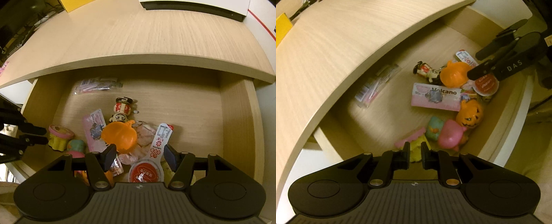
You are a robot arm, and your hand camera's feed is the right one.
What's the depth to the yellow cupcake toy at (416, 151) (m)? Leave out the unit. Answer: 0.205
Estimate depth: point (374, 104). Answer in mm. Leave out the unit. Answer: 235
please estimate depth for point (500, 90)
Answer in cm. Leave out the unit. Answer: 21.1
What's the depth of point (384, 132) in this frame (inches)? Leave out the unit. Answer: 8.8
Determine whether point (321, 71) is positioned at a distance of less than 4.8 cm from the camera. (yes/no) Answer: no
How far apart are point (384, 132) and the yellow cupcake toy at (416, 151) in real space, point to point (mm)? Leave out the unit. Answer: 67
